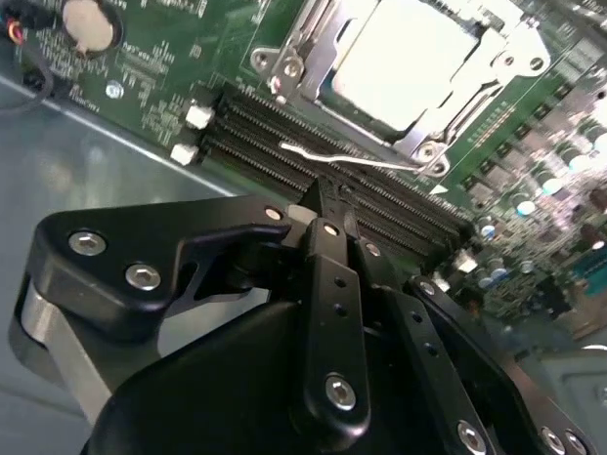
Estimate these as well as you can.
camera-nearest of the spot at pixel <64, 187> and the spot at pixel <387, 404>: the spot at pixel <387, 404>
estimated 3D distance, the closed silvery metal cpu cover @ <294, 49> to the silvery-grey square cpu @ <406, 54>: 4.3 centimeters
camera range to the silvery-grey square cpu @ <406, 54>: 14.6 centimeters
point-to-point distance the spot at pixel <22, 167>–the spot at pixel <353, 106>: 13.1 centimeters
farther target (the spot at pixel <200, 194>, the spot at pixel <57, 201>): the spot at pixel <200, 194>
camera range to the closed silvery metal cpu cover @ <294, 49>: 15.1 centimeters
